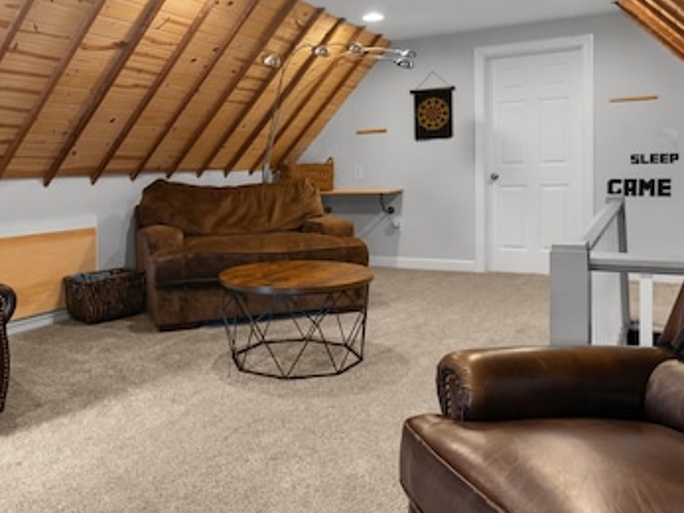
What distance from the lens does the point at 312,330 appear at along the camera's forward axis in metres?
4.44

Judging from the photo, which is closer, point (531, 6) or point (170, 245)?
point (170, 245)

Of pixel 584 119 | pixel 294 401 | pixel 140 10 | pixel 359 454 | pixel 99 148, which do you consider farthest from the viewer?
pixel 584 119

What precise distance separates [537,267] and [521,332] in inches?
92.6

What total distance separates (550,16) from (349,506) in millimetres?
5135

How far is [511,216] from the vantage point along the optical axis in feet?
22.0

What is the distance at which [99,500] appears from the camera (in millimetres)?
2222

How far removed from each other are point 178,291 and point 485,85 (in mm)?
3744

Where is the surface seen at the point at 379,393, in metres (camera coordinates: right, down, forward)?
(0.16, 0.64, 3.29)

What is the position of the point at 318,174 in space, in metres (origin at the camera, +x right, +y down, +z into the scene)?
(-0.26, -0.86, 7.13)

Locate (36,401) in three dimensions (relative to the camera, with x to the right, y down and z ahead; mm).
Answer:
(-1433, 679, 3098)

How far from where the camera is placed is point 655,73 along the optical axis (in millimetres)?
5932

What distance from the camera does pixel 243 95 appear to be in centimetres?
562

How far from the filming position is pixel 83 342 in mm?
4134

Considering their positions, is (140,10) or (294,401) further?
(140,10)

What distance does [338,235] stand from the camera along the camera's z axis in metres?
5.41

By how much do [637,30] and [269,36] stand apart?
3.17 meters

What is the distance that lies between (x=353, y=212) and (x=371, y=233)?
306mm

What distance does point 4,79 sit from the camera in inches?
143

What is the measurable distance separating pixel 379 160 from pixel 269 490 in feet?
16.8

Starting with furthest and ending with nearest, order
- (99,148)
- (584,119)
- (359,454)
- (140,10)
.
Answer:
(584,119) > (99,148) > (140,10) > (359,454)

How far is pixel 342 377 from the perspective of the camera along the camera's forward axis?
3.52 m

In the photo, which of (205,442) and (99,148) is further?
(99,148)
